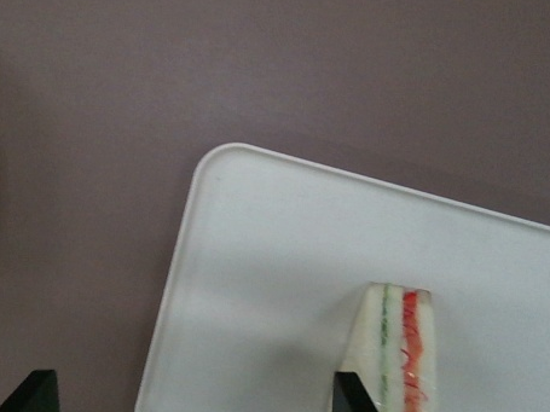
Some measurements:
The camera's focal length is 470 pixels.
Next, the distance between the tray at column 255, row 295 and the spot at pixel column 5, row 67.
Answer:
about 10.8 inches
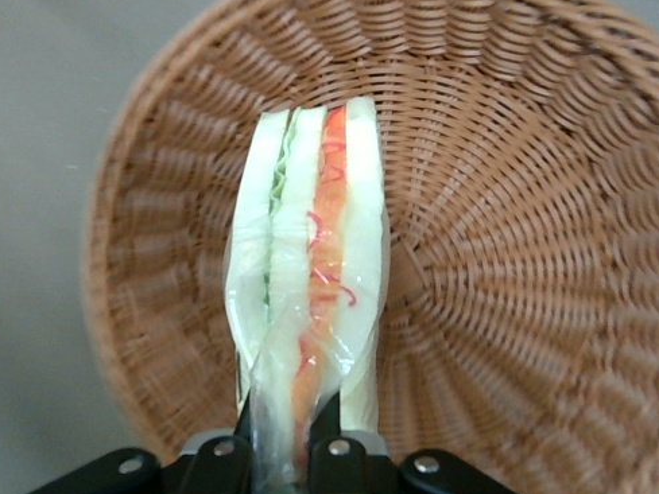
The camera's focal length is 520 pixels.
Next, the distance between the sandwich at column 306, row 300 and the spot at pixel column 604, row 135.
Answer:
about 6.6 inches
